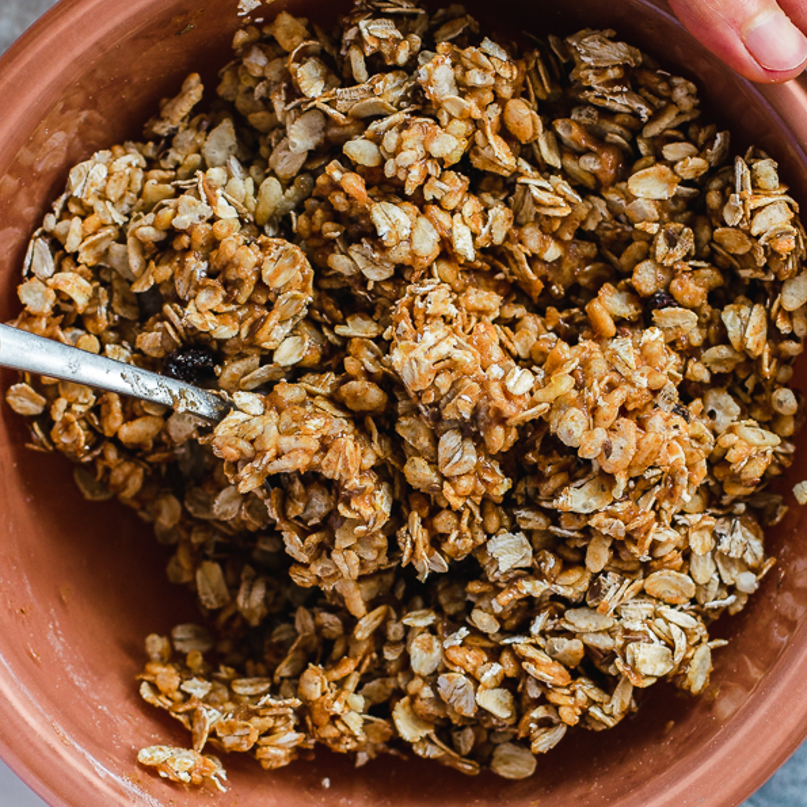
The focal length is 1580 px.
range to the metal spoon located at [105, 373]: 33 centimetres.
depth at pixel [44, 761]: 33 centimetres.
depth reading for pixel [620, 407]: 32 centimetres.
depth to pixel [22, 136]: 34 centimetres.
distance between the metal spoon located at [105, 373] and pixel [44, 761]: 8 centimetres.
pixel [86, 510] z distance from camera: 37 centimetres.
